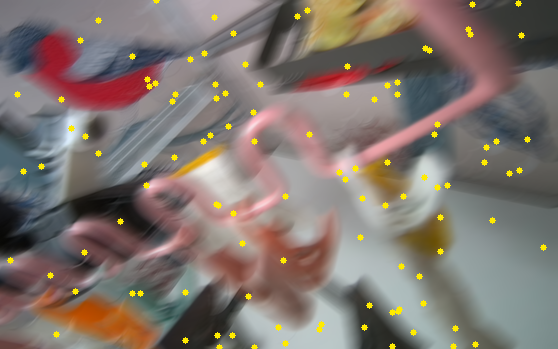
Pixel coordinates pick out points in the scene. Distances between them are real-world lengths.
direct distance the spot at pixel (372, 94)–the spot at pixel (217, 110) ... 53.0 centimeters
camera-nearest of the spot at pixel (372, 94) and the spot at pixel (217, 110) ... the spot at pixel (372, 94)
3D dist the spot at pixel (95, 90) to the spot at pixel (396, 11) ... 69.7 centimeters
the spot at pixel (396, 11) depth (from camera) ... 22.9 centimeters
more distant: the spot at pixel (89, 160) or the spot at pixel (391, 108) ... the spot at pixel (391, 108)
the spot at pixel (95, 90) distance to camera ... 56.8 centimeters
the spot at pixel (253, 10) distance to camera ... 46.3 centimeters
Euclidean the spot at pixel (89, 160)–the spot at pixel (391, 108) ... 52.9 centimeters
